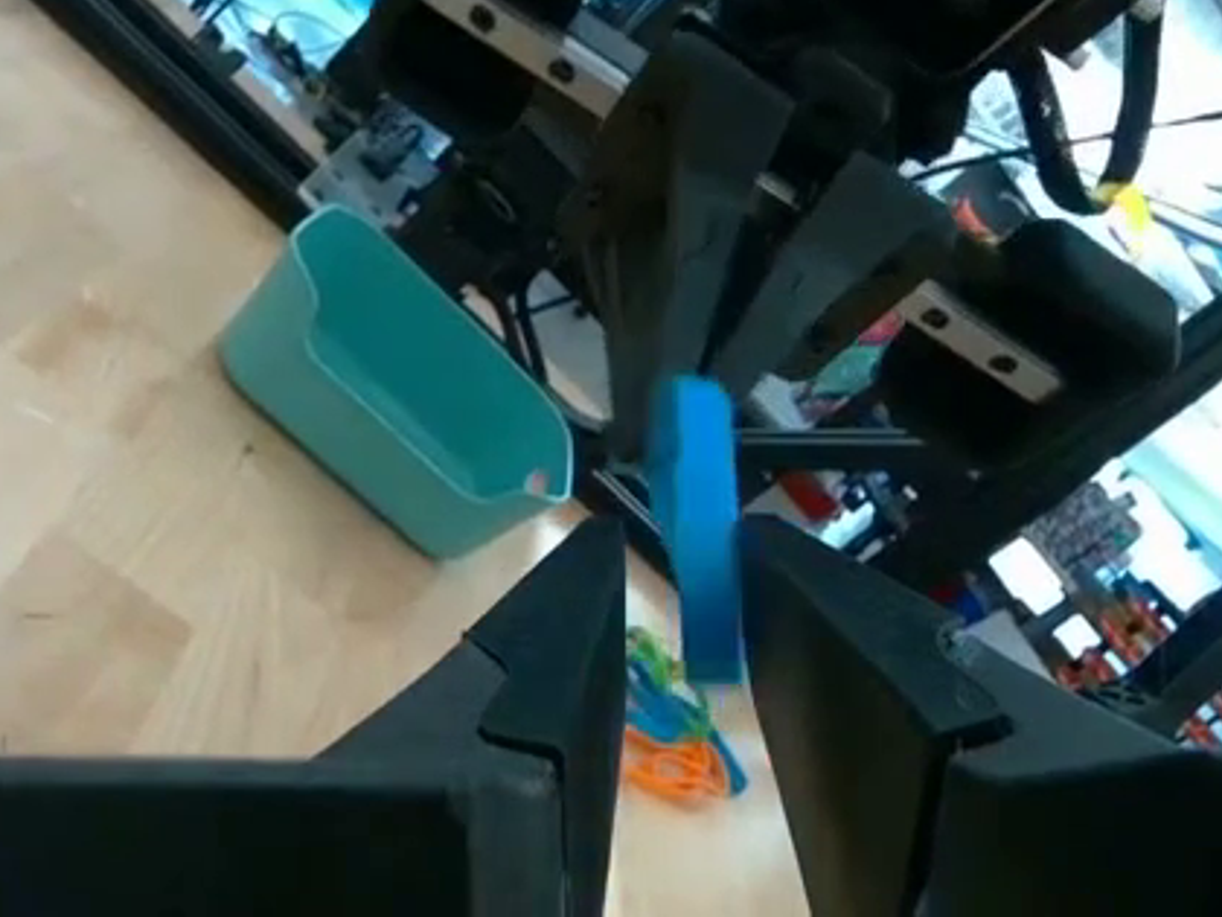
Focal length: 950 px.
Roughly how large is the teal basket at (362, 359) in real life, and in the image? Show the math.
True span ≈ 13.9 cm
Edges: (268, 274), (537, 511)
Apparent span = √((537 − 268)² + (511 − 274)²) = 359 px
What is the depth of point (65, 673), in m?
0.230
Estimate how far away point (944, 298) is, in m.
0.212
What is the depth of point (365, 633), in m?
0.334
